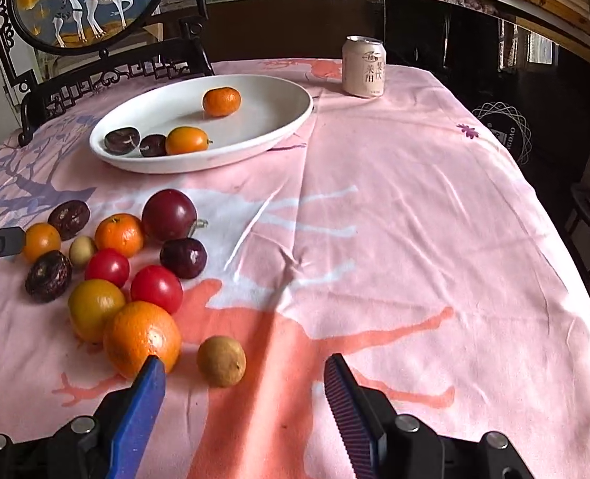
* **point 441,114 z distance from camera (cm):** 39.0
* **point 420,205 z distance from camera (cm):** 25.4
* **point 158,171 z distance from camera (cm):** 26.7
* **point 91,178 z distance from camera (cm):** 29.5
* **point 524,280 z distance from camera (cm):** 19.3
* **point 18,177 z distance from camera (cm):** 33.5
